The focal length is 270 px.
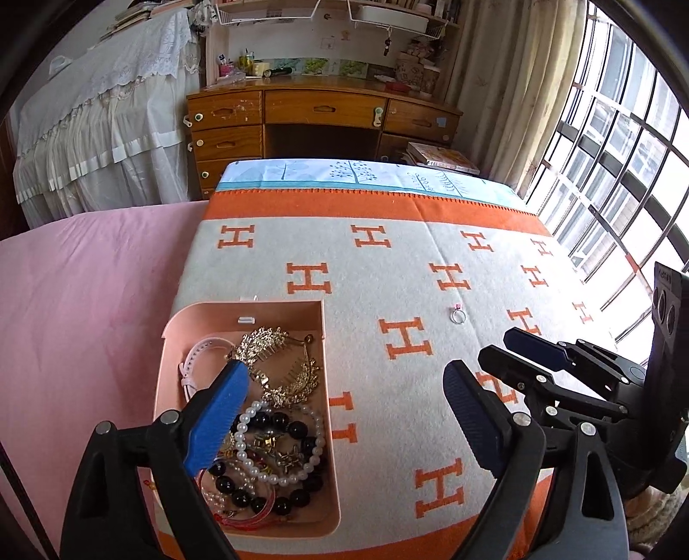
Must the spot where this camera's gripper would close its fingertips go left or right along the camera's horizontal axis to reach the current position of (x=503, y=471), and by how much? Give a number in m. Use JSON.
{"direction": "right", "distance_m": 0.045}

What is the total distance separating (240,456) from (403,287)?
23.5 cm

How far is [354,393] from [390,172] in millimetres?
420

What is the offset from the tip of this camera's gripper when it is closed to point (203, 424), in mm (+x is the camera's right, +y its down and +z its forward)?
(-45, 8, -61)

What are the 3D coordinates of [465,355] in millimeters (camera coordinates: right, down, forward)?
(126, 65, 248)

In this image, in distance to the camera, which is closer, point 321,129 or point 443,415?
point 443,415

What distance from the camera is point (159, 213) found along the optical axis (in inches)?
20.33

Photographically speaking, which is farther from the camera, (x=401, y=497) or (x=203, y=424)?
(x=401, y=497)

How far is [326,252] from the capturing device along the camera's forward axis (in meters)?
0.31

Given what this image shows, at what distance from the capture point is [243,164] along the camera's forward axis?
17.39 inches

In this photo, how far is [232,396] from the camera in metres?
0.09

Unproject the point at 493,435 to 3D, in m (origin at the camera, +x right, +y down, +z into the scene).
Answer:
(0.047, 0.044, 0.064)

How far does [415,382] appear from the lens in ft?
0.74

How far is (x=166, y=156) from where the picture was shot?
0.87 meters

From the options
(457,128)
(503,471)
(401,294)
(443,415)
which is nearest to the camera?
(503,471)

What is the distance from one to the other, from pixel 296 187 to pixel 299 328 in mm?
263

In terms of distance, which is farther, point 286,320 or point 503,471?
point 286,320

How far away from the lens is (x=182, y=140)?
91.6cm

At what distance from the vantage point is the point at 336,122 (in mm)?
928

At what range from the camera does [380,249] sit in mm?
328

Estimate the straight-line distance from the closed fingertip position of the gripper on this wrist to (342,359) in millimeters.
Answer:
107

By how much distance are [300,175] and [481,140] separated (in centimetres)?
86.7

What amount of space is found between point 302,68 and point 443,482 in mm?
1700

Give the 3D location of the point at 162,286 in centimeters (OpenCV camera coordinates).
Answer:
(-32.8, -1.1, 40.4)

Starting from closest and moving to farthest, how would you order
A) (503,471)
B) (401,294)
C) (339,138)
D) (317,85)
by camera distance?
(503,471) → (401,294) → (317,85) → (339,138)

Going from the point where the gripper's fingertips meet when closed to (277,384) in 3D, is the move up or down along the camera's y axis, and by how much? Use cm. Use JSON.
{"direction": "down", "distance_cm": 4.1}

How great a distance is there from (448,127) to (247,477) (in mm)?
1286
